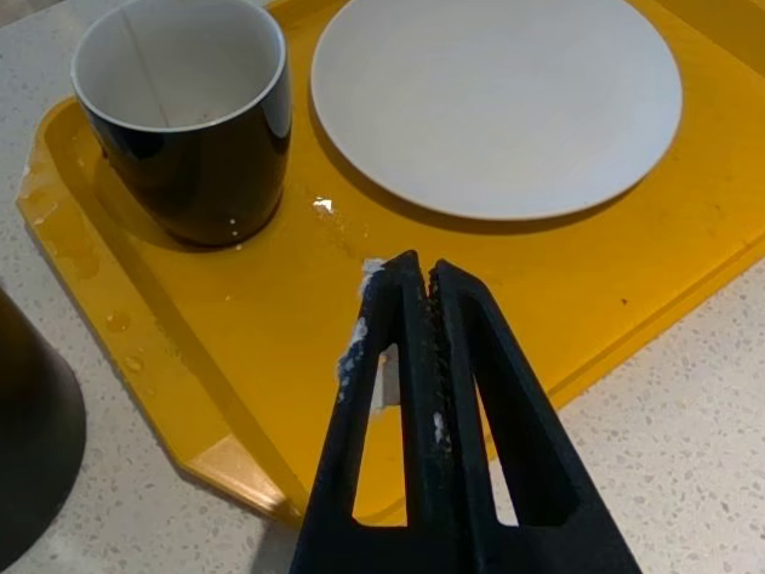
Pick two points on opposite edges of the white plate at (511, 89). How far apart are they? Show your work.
True span ≈ 20.5 cm
Edge pixels: (310, 89), (680, 89)
Apparent span = 680 − 310 = 370 px
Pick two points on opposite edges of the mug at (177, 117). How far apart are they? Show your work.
True span ≈ 8.5 cm
Edge pixels: (87, 117), (290, 117)
Apparent span = 290 − 87 = 203 px
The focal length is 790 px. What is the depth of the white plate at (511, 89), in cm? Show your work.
Distance = focal length × true span ÷ apparent span = 790 × 20.5 ÷ 370 = 43.8 cm
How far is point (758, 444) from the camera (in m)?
0.347
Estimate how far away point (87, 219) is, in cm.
37.5
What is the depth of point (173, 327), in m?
0.366
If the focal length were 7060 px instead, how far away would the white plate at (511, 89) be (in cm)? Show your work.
Distance = focal length × true span ÷ apparent span = 7060 × 20.5 ÷ 370 = 391.2 cm
